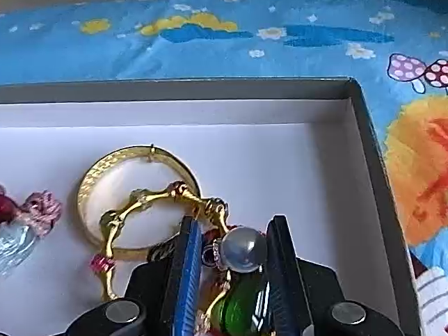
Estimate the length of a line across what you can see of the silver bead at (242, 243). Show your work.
Physical size ≈ 1.4 cm
Edge pixels: (242, 227), (242, 273)
Apparent size = 273 - 227 = 46 px
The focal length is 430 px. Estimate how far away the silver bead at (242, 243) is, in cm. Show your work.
Distance = focal length × physical size / apparent size = 430 × 1.4 / 46 = 13.1 cm
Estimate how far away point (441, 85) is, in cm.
25.9
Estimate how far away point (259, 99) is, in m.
0.224
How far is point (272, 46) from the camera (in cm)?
28.4
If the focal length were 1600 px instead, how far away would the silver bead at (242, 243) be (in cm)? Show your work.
Distance = focal length × physical size / apparent size = 1600 × 1.4 / 46 = 48.7 cm
